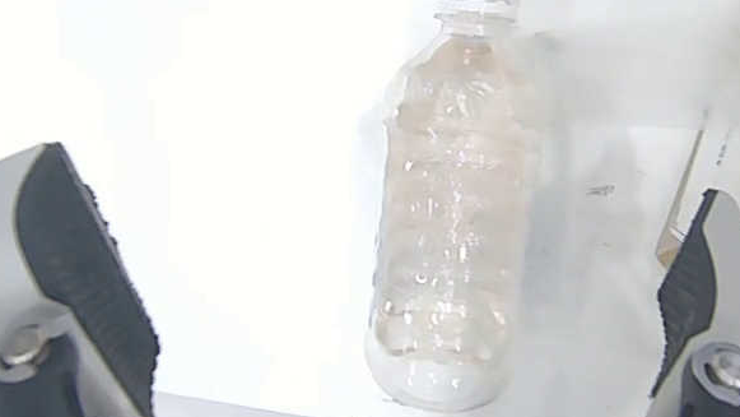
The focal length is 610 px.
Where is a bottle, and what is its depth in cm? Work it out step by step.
Position in the image: (460, 172)
Edge pixels: (385, 180), (530, 194)
Size in pixels = sqrt((530 - 385)^2 + (194 - 180)^2) = 146 px
True size ≈ 5.7 cm
Depth = focal length * true size / size in pixels = 610 * 5.7 / 146 = 23.8 cm
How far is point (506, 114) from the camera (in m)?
0.226
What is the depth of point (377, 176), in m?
0.292
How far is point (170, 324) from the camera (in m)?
0.320
